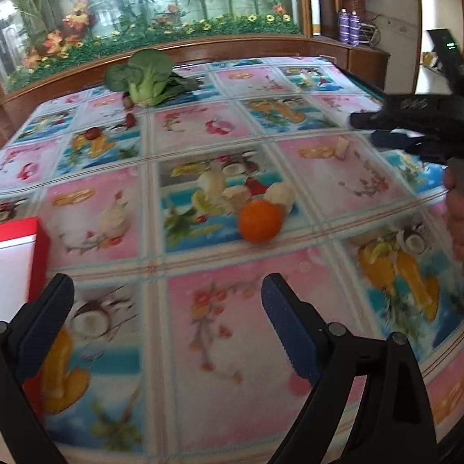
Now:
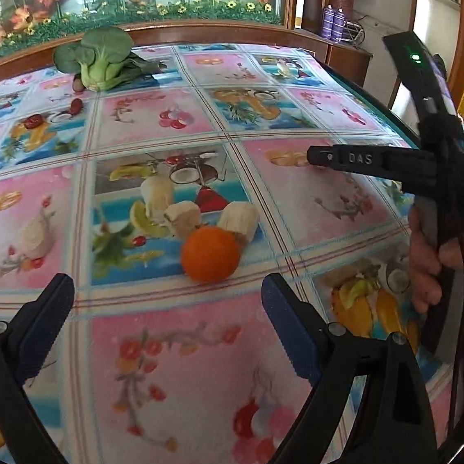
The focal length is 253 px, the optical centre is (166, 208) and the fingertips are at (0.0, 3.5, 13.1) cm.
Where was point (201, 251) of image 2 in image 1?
[254, 216]
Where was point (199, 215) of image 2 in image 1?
[248, 196]
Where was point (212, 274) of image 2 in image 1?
[263, 235]
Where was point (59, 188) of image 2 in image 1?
[129, 184]
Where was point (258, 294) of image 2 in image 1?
[298, 253]
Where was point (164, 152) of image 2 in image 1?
[214, 153]
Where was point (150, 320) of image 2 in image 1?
[216, 275]
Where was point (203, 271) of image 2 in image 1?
[256, 233]
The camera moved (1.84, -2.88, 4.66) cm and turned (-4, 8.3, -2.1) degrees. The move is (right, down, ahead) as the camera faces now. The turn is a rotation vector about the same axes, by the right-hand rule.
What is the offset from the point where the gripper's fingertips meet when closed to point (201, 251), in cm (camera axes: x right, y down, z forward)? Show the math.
Same point in image 1: (254, 216)
Lens distortion: small
With the camera's turn undone = (254, 216) rotated by (4, -8.3, 2.1) degrees = (215, 201)
Shift in y = 201 - 251 = -50 px
Pixels from centre = 201 - 208 = -7 px
Depth = (focal length * move down - pixels from centre * move ahead) / shift = (253 * (-2.88) - (-7) * 4.66) / (-50) = (-728.64 - (-32.62)) / (-50) = -696.02 / (-50) = 13.9 cm
Right of the camera = (x - centre x) * depth / focal length = (201 - 166) * 13.9 / 253 = 1.9 cm
Down from the camera = (y - centre y) * depth / focal length = (251 - 208) * 13.9 / 253 = 2.4 cm
From the fingertips = (right, down, depth) - fingertips = (1.9, 2.4, 13.9) - (0.0, 3.5, 13.1) = (1.9, -1.1, 0.8) cm
Between the fingers? maybe
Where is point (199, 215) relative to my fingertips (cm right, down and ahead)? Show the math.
Same point in image 1: (248, 196)
Lens distortion: small
With the camera's turn undone = (248, 196) rotated by (4, -8.3, 2.1) degrees = (210, 181)
Shift in y = 181 - 215 = -34 px
Pixels from centre = 181 - 208 = -27 px
Depth = (focal length * move down - pixels from centre * move ahead) / shift = (253 * (-2.88) - (-27) * 4.66) / (-34) = (-728.64 - (-125.82)) / (-34) = -602.82 / (-34) = 17.7 cm
Right of the camera = (x - centre x) * depth / focal length = (199 - 166) * 17.7 / 253 = 2.3 cm
Down from the camera = (y - centre y) * depth / focal length = (215 - 208) * 17.7 / 253 = 0.5 cm
From the fingertips = (right, down, depth) - fingertips = (2.3, 0.5, 17.7) - (0.0, 3.5, 13.1) = (2.3, -3.0, 4.6) cm
Between the fingers? no
